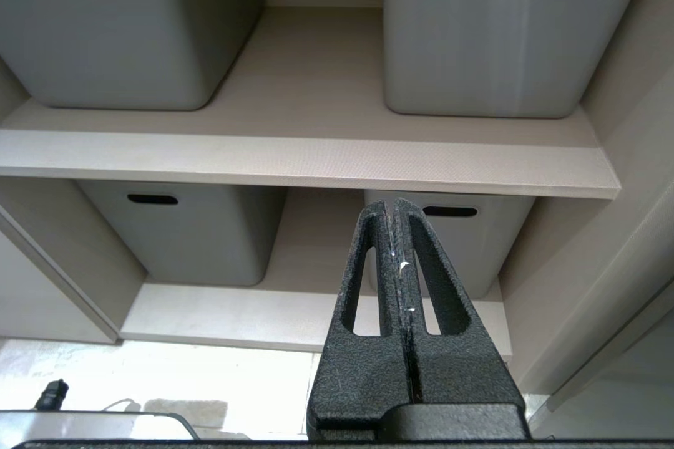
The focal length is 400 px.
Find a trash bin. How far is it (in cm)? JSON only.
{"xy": [490, 58], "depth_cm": 41.6}
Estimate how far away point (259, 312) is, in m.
0.770
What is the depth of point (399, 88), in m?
0.458
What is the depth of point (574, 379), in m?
0.577
